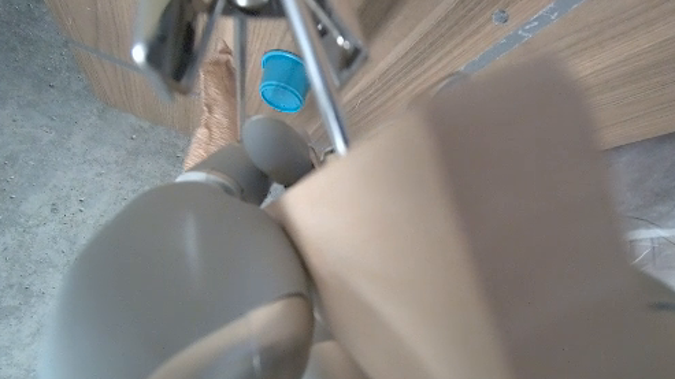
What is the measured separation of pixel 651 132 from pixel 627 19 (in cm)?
20.4

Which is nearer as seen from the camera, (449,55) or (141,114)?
(449,55)

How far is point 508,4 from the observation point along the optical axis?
27.9cm

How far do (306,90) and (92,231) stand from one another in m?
0.57

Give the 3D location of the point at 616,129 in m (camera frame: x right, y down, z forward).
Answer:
(0.373, -0.073, 0.390)

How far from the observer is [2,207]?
61.5cm

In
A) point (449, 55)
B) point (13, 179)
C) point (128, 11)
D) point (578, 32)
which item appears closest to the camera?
point (578, 32)

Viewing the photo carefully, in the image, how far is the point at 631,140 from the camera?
40.3 cm

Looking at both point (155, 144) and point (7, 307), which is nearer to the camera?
point (7, 307)

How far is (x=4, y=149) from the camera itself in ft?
2.09

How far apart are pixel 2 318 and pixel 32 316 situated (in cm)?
3.9

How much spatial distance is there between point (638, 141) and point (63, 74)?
1.07 m

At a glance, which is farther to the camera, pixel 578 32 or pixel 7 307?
pixel 7 307

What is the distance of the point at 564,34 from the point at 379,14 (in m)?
0.18

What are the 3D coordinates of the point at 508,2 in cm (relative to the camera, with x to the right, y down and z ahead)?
(15.6, -15.6, 27.6)

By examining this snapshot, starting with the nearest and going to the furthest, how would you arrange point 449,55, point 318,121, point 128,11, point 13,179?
point 449,55 < point 128,11 < point 318,121 < point 13,179

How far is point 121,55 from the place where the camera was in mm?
524

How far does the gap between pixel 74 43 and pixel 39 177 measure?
29.2cm

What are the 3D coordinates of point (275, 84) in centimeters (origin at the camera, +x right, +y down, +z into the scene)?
(-8.0, -12.8, 41.6)

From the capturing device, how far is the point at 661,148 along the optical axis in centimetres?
38.3

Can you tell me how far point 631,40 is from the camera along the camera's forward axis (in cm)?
27.9

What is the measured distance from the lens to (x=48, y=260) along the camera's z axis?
24.72 inches

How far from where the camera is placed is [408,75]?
394 mm
